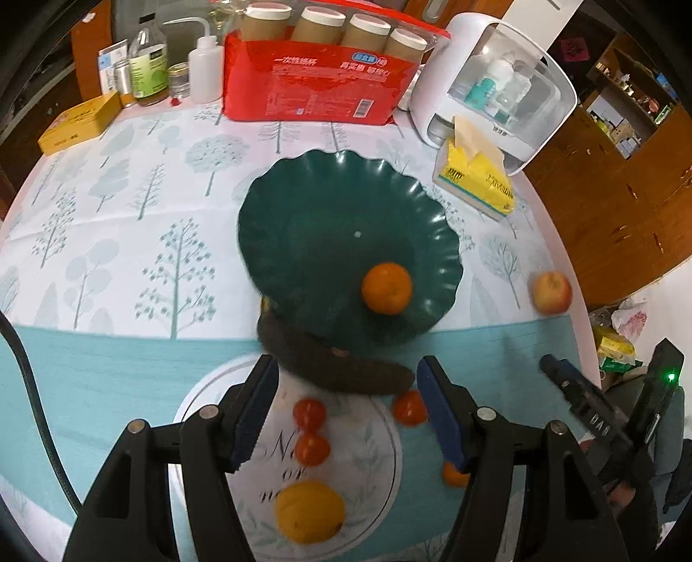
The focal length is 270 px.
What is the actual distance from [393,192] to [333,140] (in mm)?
134

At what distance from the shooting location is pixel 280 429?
194 millimetres

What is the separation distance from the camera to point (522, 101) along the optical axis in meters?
0.315

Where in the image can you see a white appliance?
(493, 82)

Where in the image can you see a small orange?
(454, 474)

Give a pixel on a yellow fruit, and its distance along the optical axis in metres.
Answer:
[309,511], 0.137 metres

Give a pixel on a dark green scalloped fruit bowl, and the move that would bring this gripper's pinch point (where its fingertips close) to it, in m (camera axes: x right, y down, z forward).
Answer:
(337,208), offset (-0.008, -0.131, 0.160)

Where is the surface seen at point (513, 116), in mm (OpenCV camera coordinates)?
(300, -313, 322)

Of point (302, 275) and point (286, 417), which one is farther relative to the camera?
point (302, 275)

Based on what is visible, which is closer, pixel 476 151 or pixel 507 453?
pixel 507 453

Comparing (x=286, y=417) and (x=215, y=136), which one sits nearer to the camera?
(x=286, y=417)

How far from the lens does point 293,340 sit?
0.657ft

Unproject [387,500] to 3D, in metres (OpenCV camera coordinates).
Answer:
(0.039, 0.190, 0.188)

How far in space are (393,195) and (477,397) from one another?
261mm

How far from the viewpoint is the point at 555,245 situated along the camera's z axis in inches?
17.08

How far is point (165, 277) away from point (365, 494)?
0.273m

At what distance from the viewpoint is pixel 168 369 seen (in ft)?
0.608

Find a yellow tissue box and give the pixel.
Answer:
(475, 180)

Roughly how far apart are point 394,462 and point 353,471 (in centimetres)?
4.0

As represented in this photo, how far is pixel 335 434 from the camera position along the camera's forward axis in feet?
0.671

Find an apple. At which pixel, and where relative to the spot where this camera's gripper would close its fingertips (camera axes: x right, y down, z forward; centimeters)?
[552, 292], offset (29.6, -3.6, 16.4)

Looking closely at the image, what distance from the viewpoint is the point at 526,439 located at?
0.059m

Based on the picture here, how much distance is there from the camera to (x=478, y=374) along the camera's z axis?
0.863ft
